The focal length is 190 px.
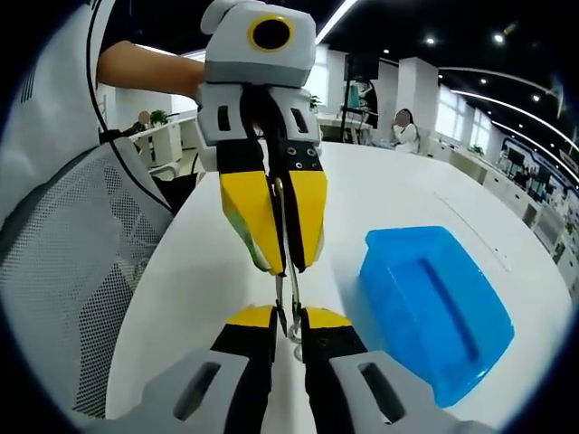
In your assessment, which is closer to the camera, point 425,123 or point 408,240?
point 408,240

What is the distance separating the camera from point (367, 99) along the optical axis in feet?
6.05

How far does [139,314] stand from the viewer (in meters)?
0.13

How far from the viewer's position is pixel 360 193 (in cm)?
35.0

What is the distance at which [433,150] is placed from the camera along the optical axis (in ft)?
8.07

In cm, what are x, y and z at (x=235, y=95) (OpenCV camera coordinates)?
(-3.6, -8.3, 10.3)

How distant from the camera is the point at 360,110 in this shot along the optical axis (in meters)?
1.58

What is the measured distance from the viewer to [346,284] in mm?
181

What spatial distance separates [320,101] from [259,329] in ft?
12.72

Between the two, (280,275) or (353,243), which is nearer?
(280,275)

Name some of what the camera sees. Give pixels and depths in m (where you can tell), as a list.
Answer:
- mesh chair (90,244)
- container (434,307): 0.144 m

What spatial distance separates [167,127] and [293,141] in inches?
136.10

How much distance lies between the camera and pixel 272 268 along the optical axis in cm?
7.9

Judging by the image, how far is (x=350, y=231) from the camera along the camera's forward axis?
25.1cm

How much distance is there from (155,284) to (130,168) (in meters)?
0.17

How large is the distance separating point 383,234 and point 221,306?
6.46 inches

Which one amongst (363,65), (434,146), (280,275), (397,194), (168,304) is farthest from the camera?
(434,146)

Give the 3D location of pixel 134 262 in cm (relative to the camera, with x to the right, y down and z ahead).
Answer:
(-20.8, 5.5, 18.8)
